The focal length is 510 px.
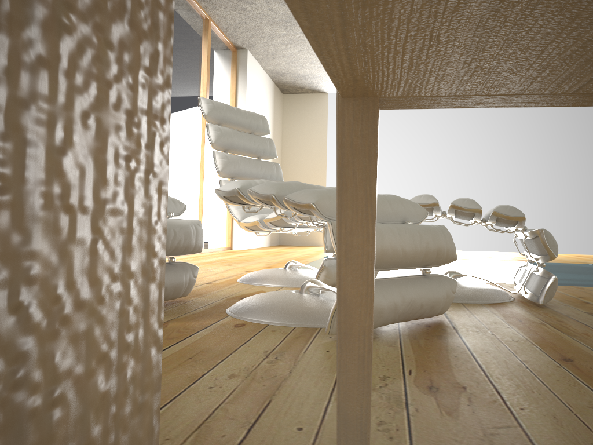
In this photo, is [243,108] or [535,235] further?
[243,108]

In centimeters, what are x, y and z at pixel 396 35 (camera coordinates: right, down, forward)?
(6, -10, 29)

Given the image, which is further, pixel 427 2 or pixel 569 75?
pixel 569 75

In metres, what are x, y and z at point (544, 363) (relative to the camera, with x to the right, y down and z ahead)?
(0.54, 0.34, 1.11)

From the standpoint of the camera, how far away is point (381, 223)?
1.55 meters

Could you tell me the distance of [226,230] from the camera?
19.9ft

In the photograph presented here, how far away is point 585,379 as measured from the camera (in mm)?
993

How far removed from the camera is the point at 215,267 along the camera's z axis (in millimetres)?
3478

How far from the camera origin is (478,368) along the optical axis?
1059 millimetres

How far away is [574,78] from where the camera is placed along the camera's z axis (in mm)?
357

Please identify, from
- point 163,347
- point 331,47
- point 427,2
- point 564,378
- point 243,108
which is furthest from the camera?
point 243,108

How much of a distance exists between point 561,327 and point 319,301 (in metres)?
0.74

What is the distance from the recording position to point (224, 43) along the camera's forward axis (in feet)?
19.2

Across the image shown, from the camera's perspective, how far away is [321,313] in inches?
59.0

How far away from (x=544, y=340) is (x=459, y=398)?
0.61 meters

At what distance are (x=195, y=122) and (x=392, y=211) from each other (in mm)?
3785

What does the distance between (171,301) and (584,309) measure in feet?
5.08

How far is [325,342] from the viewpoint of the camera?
127 cm

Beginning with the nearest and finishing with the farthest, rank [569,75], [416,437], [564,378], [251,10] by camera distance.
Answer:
[569,75], [416,437], [564,378], [251,10]

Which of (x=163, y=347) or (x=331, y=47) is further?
(x=163, y=347)

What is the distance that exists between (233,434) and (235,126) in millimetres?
2374

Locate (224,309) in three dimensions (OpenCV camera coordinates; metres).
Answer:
(-0.24, 0.34, 1.73)

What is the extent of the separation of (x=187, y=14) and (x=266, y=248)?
10.1ft
